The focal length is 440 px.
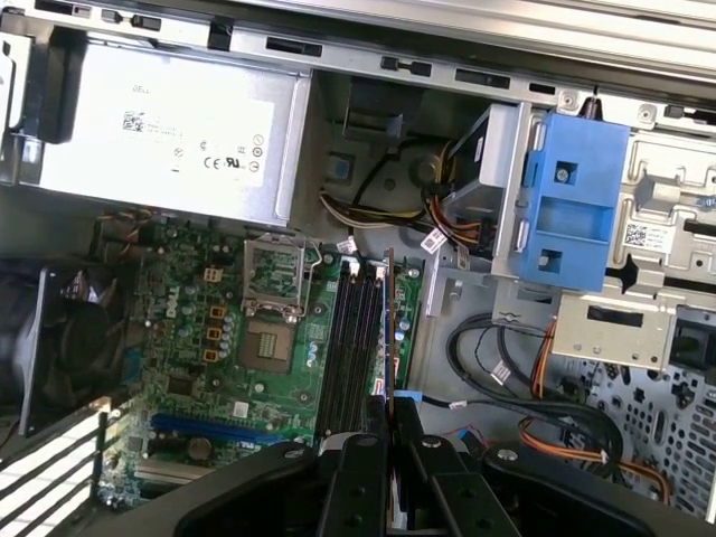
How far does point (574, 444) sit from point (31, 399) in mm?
389

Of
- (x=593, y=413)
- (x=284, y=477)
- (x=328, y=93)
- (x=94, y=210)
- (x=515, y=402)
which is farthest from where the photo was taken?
(x=515, y=402)

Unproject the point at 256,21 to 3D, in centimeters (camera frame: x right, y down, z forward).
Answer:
(-4.8, -11.9, 20.7)

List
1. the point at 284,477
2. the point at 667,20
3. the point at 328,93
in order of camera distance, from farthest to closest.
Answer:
the point at 328,93
the point at 667,20
the point at 284,477

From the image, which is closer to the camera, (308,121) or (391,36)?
(391,36)

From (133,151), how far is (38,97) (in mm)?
47

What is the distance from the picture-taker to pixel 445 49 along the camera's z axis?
0.21m

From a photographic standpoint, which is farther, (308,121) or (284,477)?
(308,121)

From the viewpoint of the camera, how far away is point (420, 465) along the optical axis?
10.1cm

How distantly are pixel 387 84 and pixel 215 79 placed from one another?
8.7 centimetres

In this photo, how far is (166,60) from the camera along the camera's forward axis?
22.0 cm

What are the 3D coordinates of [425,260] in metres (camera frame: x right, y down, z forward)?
(0.057, -0.012, 0.377)

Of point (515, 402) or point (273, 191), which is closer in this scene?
point (273, 191)

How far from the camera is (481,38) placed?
0.668 feet

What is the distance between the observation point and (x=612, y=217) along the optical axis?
213 mm

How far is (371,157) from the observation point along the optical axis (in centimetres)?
37.4

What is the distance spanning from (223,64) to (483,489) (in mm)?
220

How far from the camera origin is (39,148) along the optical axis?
0.22 metres

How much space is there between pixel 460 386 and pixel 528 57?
10.57 inches

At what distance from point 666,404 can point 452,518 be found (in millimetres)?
267

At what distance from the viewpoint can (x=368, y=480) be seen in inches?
3.58

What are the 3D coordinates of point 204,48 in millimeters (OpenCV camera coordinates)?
(-75, -110, 213)

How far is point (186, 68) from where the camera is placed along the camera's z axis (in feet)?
0.72
